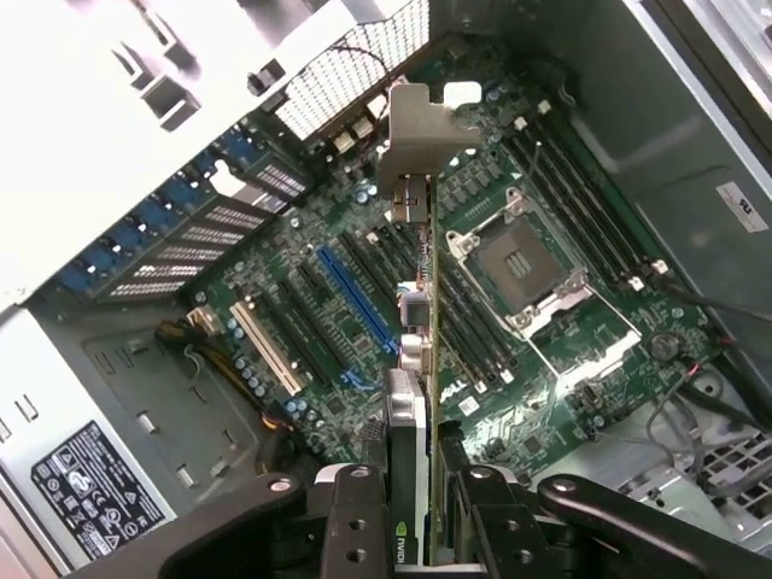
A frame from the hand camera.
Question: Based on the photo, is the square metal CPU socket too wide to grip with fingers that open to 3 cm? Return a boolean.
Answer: True

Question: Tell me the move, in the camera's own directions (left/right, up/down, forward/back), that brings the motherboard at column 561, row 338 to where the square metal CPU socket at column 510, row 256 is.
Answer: Left by 3.9 cm, up by 6.3 cm, back by 0.0 cm

